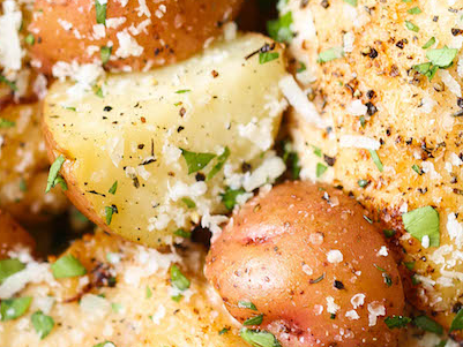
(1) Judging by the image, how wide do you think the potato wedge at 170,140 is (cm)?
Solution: 3.3
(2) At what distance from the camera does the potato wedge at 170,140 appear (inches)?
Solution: 13.6
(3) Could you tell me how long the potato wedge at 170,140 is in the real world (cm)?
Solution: 4.8
